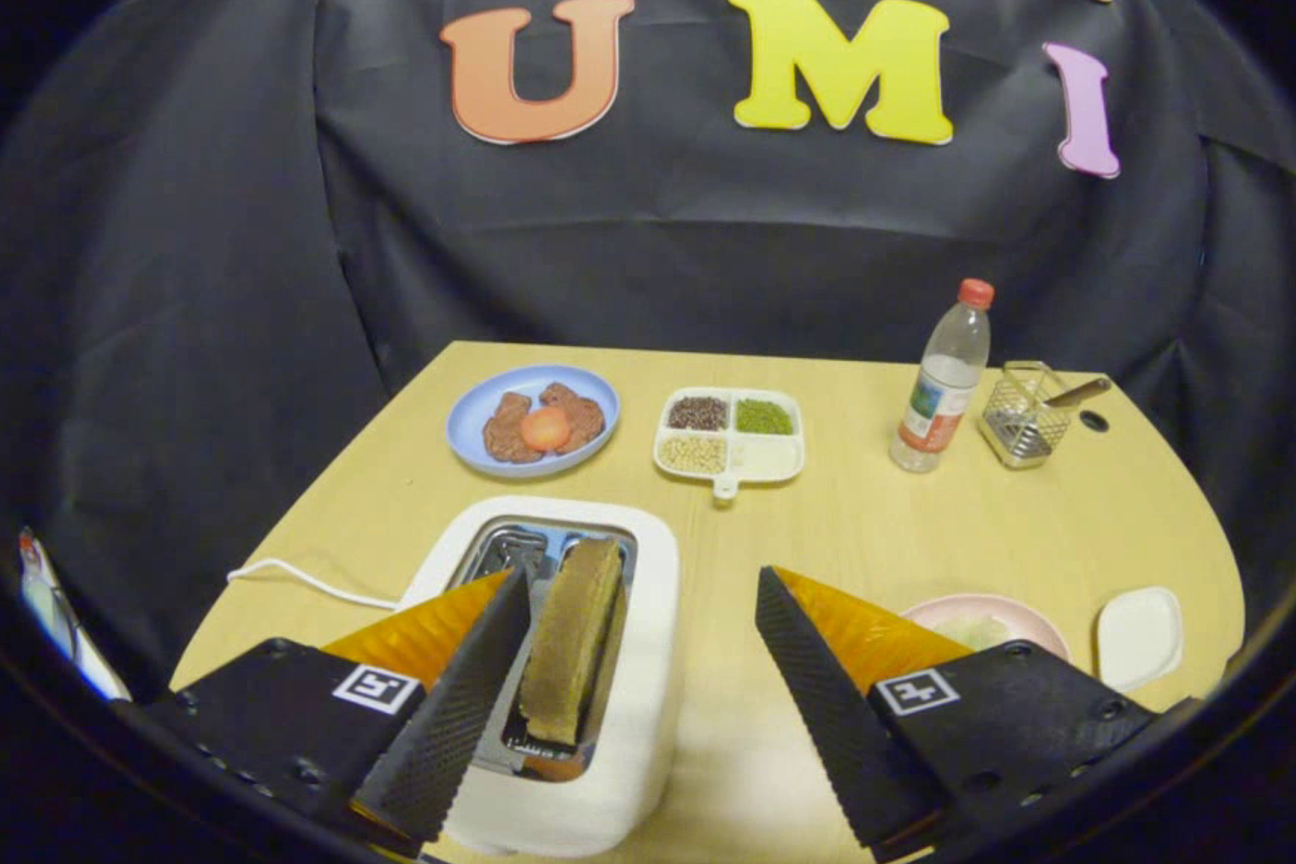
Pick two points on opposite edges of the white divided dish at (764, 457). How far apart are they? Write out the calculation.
Real size ≈ 16.0 cm
Opposite edges: (656, 440), (804, 446)
Size in pixels = √((804 − 656)² + (446 − 440)²) = 148 px
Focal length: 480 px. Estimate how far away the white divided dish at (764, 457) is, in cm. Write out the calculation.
Distance from the camera = focal length × real size ÷ size in pixels = 480 × 16.0 ÷ 148 = 51.9 cm
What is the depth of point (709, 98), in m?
0.61
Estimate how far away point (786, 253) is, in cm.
72.6
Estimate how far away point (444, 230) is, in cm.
70.6
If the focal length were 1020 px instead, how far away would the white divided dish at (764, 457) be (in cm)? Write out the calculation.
Distance from the camera = focal length × real size ÷ size in pixels = 1020 × 16.0 ÷ 148 = 110.3 cm
